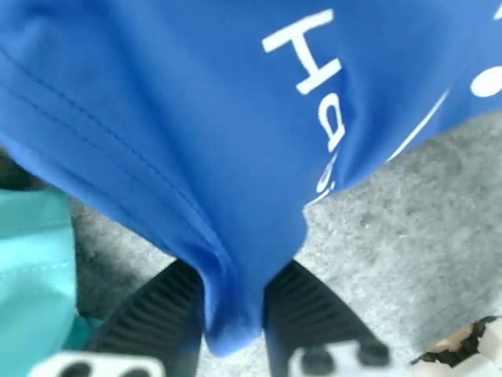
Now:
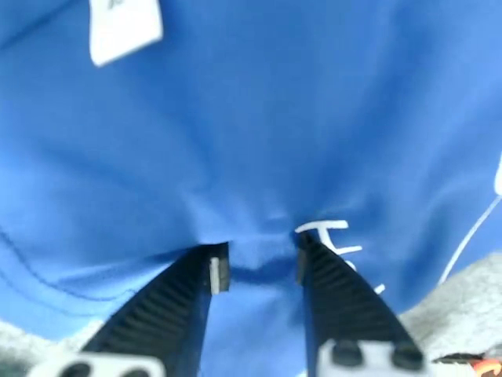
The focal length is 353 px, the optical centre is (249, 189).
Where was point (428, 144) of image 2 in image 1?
out of view
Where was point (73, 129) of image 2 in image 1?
out of view
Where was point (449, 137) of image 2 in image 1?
out of view
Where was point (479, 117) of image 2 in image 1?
out of view
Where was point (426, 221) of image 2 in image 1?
out of view
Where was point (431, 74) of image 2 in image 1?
out of view
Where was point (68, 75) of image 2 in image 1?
out of view
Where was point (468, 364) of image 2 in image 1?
out of view
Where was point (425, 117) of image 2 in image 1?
out of view
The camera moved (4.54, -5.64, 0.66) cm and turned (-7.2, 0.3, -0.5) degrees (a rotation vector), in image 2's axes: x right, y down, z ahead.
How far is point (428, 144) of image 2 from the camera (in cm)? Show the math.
In image 1: out of view, so can't triangulate
Depth by eye ~ 11.5 cm
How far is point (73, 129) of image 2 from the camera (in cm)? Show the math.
In image 1: out of view, so can't triangulate
Depth by eye ~ 9.0 cm
